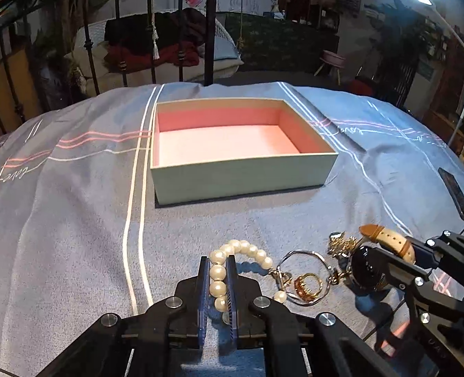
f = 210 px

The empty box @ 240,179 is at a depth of 207 millimetres.
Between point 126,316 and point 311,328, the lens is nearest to point 311,328.
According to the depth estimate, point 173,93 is 392 millimetres from the camera.
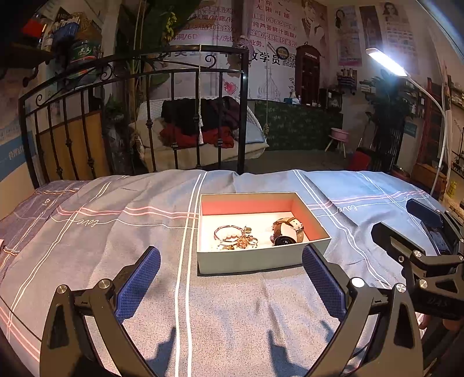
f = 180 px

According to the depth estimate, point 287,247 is 227 millimetres from the camera.
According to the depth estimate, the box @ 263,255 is 228 millimetres from the camera.
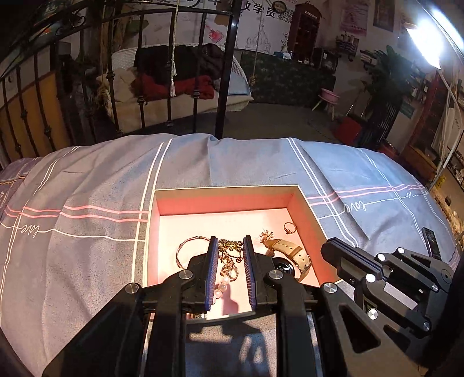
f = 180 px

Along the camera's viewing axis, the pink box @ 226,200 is 239 millimetres out.
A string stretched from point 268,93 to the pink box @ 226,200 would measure 2412 millimetres.
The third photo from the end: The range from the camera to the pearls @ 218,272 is 108 millimetres.
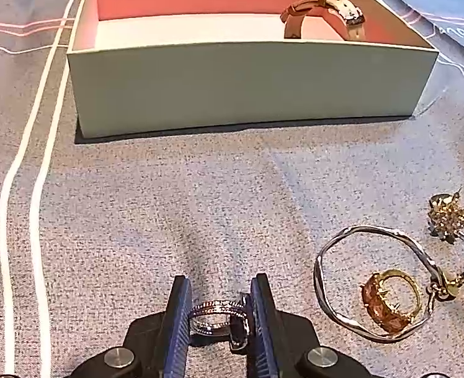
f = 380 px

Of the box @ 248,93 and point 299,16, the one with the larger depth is point 299,16.
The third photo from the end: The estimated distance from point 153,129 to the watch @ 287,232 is 1479 millimetres.
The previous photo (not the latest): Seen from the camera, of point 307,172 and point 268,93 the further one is point 268,93.
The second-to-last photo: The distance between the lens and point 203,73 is 1135 millimetres.
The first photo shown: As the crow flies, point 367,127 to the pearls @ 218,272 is 449 millimetres.
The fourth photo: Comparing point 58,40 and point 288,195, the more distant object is point 58,40.
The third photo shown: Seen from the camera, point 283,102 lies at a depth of 2311 millimetres.
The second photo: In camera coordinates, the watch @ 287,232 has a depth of 326 millimetres.
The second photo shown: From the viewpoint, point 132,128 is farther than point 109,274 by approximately 938 millimetres.
